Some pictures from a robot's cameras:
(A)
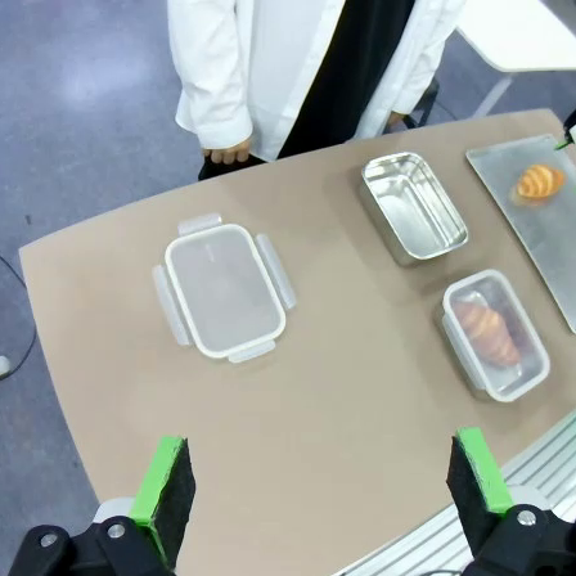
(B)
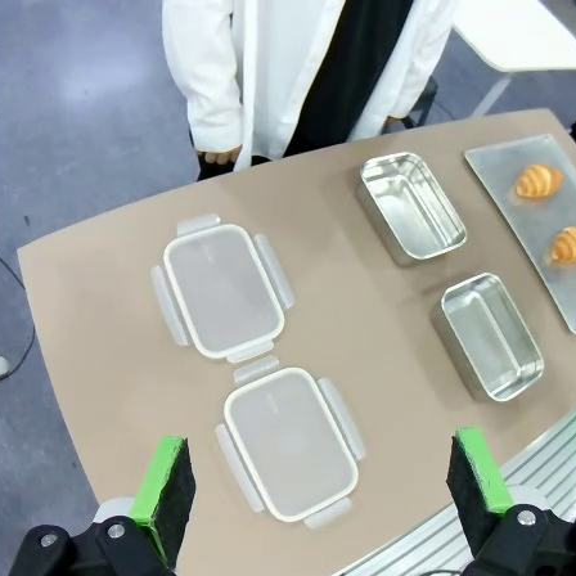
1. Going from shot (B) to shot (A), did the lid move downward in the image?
no
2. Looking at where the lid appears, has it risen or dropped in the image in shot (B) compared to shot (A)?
dropped
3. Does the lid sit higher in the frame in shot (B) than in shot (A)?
no
